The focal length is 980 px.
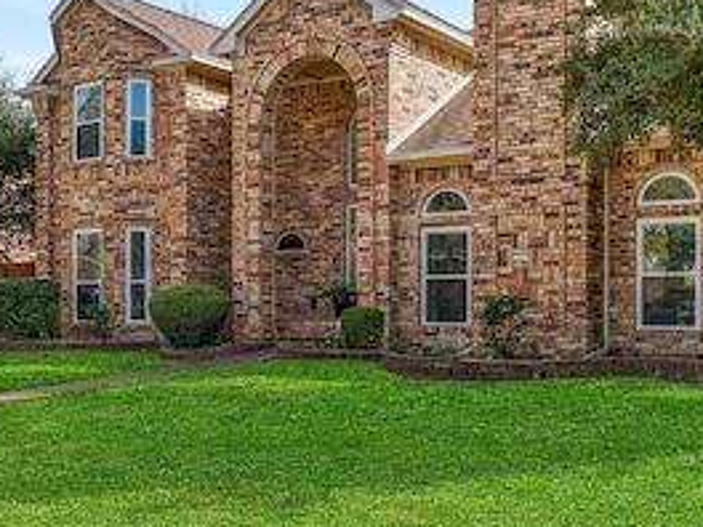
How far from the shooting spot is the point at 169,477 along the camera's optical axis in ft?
24.0

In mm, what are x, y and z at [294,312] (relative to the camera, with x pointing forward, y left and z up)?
(20194, 1140, -1027)

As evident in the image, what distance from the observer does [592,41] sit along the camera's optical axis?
14109 mm

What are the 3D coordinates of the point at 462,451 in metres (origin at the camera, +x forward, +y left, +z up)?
(7.97, -0.92, -1.55)

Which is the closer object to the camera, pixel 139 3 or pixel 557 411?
pixel 557 411

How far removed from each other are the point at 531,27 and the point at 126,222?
9619 millimetres

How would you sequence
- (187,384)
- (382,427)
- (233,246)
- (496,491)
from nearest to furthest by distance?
(496,491)
(382,427)
(187,384)
(233,246)

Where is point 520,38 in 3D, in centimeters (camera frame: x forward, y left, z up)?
(1531, -264, 347)

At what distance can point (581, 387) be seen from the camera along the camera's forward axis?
11318mm

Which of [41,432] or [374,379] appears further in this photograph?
[374,379]

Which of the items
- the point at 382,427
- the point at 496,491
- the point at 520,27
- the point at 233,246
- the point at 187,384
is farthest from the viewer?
the point at 233,246

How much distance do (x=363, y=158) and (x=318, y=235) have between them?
268 cm

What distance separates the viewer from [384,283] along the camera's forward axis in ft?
56.7

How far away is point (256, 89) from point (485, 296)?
6.95 m

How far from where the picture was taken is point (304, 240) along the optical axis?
2013 cm

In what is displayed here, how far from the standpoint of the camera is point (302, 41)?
61.8 ft

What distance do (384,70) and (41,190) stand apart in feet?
28.9

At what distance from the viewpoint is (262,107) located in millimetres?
19371

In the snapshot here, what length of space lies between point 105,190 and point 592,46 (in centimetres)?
1146

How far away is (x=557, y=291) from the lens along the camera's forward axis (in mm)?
14698

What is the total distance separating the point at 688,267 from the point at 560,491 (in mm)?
8704

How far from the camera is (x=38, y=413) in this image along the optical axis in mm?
10859
